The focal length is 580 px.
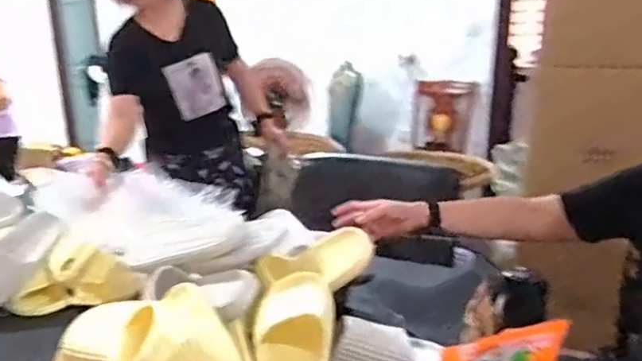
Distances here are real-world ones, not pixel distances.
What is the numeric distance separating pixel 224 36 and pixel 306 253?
4.321 ft

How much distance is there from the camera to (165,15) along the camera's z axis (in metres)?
1.838

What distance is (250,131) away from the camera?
218.4cm

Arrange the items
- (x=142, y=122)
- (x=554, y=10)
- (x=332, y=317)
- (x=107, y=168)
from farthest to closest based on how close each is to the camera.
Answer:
1. (x=554, y=10)
2. (x=142, y=122)
3. (x=107, y=168)
4. (x=332, y=317)

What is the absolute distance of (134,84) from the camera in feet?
6.627

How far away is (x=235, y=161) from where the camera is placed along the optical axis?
81.25 inches

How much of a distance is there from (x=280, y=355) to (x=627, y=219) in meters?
1.001

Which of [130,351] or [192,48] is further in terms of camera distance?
[192,48]

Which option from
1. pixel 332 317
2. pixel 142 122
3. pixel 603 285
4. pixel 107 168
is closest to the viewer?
pixel 332 317

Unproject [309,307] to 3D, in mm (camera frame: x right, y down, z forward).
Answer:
(-15, 163, 734)

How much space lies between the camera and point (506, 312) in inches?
37.87

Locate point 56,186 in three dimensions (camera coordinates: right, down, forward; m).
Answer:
(-0.713, 0.017, 1.528)

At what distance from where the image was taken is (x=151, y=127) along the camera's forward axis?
202.7 cm

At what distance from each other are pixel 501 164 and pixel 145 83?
1.587 meters

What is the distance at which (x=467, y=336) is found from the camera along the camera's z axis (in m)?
0.769

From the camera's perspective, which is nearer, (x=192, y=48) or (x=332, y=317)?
(x=332, y=317)

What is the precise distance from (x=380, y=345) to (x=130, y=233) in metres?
0.611

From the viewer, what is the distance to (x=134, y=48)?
77.21 inches

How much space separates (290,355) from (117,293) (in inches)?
16.82

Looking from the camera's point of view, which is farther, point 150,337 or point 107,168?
point 107,168

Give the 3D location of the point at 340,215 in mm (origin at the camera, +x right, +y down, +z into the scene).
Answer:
(37, 75, 1235)

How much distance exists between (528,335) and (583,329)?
79.6 cm

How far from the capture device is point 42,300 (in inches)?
40.22
